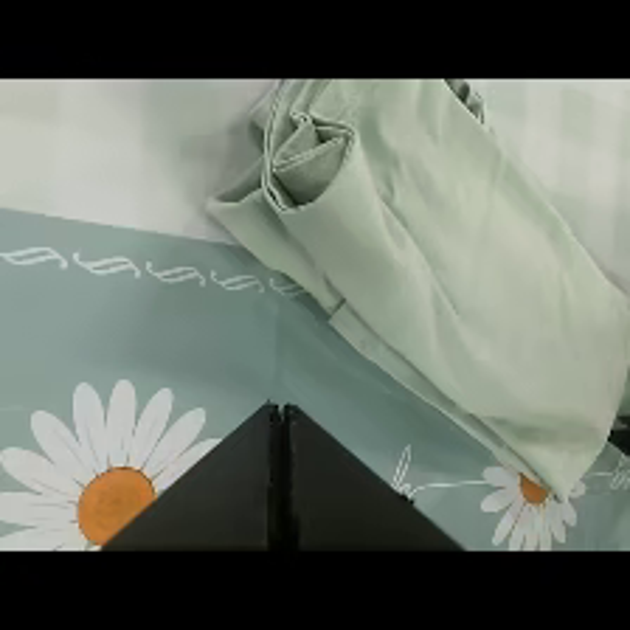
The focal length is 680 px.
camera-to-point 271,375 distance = 36.0 cm
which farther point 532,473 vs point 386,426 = point 532,473
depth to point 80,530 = 30.4 cm
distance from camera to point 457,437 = 43.5 cm
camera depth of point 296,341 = 36.9 cm
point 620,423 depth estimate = 53.1 cm
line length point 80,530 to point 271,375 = 12.1 cm
